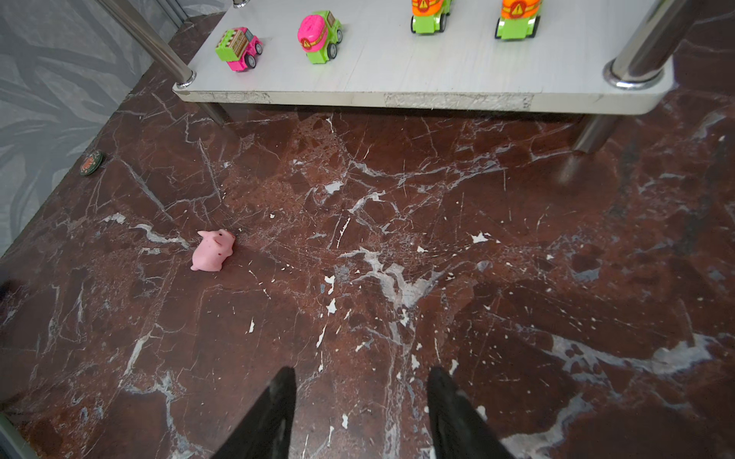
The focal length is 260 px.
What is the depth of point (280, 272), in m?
0.266
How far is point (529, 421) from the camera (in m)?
0.169
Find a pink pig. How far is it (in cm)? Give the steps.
Location: (213, 251)
Endpoints: (210, 271), (216, 231)
Size in pixels = √((216 − 210)² + (271 − 231)²) = 40 px
Actual size ≈ 4.1 cm
Distance from the camera = focal length × actual size / size in pixels = 260 × 4.1 / 40 = 26.6 cm
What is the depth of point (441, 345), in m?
0.200
